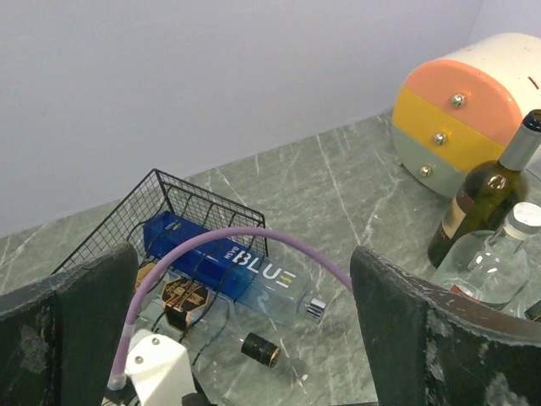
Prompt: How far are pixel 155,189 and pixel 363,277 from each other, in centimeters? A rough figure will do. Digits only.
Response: 66

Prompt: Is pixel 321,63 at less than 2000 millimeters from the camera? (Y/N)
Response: Y.

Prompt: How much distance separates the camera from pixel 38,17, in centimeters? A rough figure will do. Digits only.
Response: 47

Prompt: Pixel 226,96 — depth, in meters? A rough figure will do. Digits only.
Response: 0.68

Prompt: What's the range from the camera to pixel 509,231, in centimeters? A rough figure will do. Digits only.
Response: 41

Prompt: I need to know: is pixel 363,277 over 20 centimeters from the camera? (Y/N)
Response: N.

